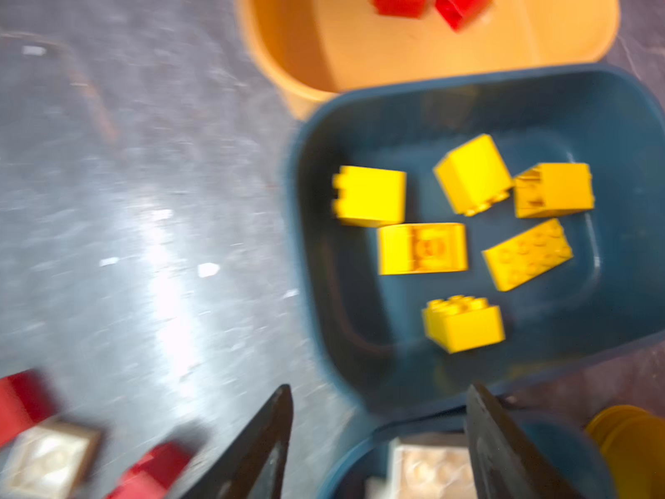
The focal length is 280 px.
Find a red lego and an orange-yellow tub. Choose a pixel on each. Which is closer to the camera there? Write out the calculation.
Red lego: at (145, 482), depth ≈ 15.2 cm
Orange-yellow tub: at (323, 47), depth ≈ 22.7 cm
Compare the depths: 15.2 < 22.7
Answer: red lego
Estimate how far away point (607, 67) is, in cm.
17.8
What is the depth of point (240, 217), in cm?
20.5
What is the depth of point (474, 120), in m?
0.201
